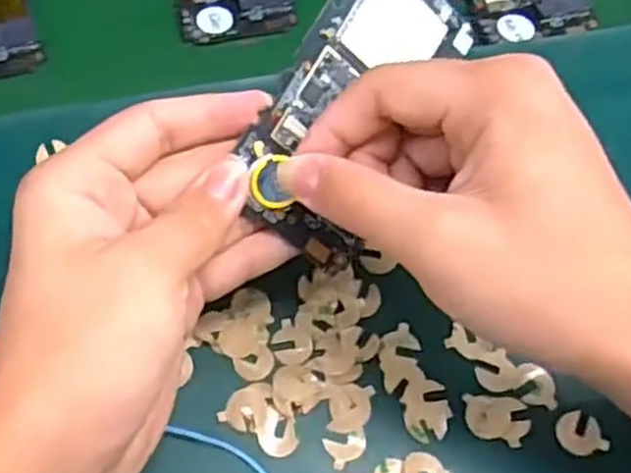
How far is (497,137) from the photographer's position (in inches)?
9.66

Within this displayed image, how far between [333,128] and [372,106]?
1.7 centimetres

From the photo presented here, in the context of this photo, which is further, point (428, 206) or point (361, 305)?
point (361, 305)

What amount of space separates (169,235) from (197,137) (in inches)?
2.01

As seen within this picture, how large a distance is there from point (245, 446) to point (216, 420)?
0.016 meters

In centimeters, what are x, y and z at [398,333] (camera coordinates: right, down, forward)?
(3.6, 4.2, 34.5)

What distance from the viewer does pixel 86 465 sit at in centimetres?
22.6

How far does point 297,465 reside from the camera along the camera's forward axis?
12.51 inches

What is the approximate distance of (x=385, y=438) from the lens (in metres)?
0.328

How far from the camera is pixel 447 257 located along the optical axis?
242 millimetres

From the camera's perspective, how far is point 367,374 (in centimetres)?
33.8

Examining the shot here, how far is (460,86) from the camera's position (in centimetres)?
25.1

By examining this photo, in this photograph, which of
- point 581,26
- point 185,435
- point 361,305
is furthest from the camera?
point 581,26

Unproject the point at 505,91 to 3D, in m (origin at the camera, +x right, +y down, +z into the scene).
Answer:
(0.057, -0.044, 0.244)

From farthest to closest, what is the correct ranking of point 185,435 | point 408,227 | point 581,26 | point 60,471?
point 581,26 > point 185,435 > point 408,227 > point 60,471

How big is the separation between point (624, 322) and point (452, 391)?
0.374 ft

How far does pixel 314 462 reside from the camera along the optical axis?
0.320 metres

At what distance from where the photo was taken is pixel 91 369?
22.3cm

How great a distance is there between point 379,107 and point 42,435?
6.01 inches

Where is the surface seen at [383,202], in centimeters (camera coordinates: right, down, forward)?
(2.2, -1.1, 25.6)

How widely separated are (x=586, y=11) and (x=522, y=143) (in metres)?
0.245

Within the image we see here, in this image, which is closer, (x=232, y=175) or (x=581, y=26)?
(x=232, y=175)

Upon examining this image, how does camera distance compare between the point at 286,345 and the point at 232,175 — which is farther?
the point at 286,345
